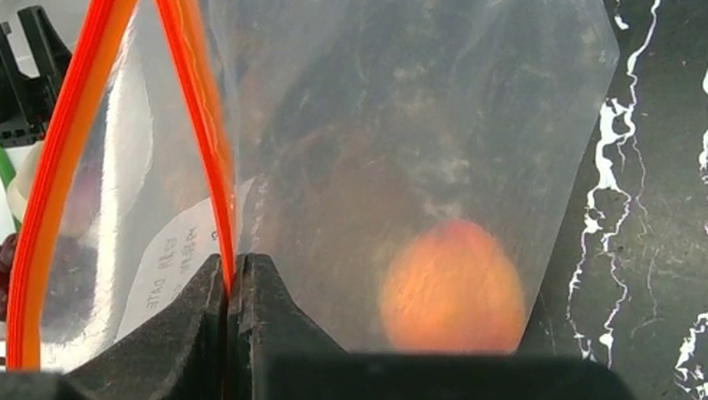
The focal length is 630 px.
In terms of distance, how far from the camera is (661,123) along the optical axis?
1.326 feet

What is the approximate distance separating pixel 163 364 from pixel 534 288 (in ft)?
1.147

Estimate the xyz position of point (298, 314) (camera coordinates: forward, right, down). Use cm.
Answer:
(10.4, -0.9, 1.9)

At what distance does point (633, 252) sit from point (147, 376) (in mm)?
375

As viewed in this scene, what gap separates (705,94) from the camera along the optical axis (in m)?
0.398

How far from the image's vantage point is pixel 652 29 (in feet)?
1.362

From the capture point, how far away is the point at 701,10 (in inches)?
16.01

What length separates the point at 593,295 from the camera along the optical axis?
0.401m

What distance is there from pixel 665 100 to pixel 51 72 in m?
0.415

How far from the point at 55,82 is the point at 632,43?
39.6 cm

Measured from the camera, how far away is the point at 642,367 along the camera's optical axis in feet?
1.264

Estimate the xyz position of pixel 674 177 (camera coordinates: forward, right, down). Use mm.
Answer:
(397, 187, -13)

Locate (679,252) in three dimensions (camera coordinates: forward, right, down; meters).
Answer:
(0.389, 0.186, 0.030)

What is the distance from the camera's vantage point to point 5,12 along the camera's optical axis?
492 millimetres

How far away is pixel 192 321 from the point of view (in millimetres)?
97

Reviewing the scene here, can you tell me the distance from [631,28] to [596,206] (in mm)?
116

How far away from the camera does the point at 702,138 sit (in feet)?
1.294
